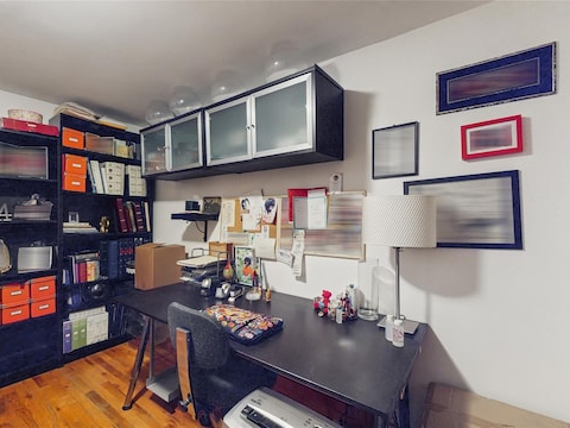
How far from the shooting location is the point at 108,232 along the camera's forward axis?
261 centimetres

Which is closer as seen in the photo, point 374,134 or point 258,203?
point 374,134

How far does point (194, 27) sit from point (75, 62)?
948mm

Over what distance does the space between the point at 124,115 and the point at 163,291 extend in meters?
1.95

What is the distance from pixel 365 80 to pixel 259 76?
2.49 ft

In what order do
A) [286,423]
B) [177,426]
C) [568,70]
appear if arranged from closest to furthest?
[286,423] < [568,70] < [177,426]

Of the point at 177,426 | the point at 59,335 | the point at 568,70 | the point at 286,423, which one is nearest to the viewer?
the point at 286,423

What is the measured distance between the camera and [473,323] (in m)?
1.53

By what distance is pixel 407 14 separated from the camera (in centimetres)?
156

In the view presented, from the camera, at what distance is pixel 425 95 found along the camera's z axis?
1648mm

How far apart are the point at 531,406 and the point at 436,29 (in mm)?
1898

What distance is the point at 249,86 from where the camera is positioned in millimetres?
2209

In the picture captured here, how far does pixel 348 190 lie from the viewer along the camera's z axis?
1847 millimetres

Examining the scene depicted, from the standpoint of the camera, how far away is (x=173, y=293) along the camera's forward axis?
76.3 inches

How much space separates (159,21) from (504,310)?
2277 millimetres

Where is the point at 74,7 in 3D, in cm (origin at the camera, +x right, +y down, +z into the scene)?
(-107, -104, 130)

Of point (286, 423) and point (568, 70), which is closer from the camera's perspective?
point (286, 423)

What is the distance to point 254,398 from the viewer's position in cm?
128

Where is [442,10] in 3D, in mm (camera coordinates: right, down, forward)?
(781, -1035, 1543)

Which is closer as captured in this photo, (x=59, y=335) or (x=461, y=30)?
(x=461, y=30)

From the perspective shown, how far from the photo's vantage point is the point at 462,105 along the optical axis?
1.56 meters

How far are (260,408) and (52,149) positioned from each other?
2539 mm

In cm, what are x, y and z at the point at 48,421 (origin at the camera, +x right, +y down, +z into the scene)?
(-146, 127, 156)
